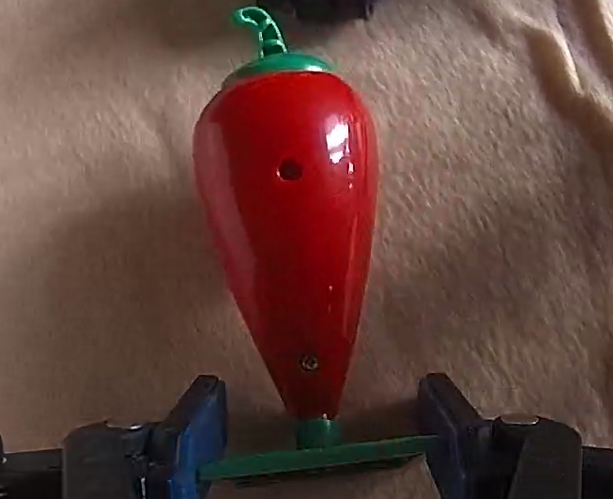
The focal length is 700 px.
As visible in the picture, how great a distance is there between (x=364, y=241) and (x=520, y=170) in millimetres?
61

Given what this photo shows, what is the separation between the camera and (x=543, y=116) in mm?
182

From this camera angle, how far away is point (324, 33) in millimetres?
194

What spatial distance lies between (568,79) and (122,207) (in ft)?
0.421

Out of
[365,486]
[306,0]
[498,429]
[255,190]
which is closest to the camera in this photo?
[498,429]

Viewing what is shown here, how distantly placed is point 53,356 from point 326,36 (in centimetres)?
11.7

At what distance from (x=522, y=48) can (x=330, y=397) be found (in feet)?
0.371

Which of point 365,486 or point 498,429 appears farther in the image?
point 365,486

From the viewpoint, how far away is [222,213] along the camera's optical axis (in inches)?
5.48

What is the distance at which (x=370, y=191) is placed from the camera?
0.470 ft

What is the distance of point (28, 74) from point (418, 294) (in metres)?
0.134

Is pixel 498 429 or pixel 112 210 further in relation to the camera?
pixel 112 210

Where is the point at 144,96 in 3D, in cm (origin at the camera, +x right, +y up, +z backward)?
(-4.7, 4.4, -19.5)

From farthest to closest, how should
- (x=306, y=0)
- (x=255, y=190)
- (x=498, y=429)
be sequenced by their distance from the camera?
1. (x=306, y=0)
2. (x=255, y=190)
3. (x=498, y=429)

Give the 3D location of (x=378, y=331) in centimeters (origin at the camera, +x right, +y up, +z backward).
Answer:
(1.8, -2.0, -17.2)

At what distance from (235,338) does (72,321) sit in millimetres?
45

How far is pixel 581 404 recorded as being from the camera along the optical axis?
163 mm

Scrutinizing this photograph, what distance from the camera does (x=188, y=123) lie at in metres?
0.191

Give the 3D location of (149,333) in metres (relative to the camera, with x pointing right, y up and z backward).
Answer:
(-0.041, -0.022, -0.178)

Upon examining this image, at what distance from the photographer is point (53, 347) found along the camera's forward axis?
0.589 ft

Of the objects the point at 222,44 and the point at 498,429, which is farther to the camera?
the point at 222,44

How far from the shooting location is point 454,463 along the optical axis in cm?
11.4

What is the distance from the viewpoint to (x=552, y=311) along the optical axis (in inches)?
6.66
